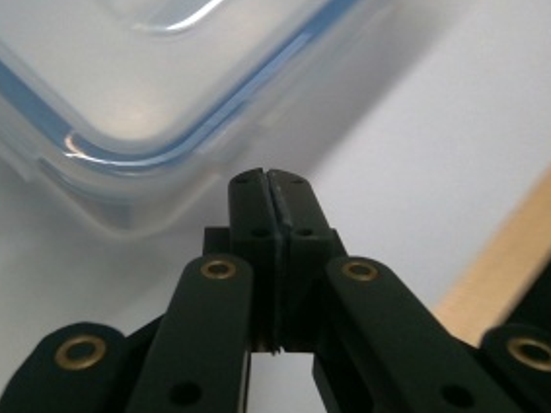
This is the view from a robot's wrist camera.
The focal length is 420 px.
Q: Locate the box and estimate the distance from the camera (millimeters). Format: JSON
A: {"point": [115, 71], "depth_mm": 149}
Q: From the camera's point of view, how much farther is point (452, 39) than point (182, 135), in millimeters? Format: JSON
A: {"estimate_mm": 56}
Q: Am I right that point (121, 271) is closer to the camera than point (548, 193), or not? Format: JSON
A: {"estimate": true}
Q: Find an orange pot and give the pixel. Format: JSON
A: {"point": null}
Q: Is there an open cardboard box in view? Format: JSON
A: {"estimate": false}
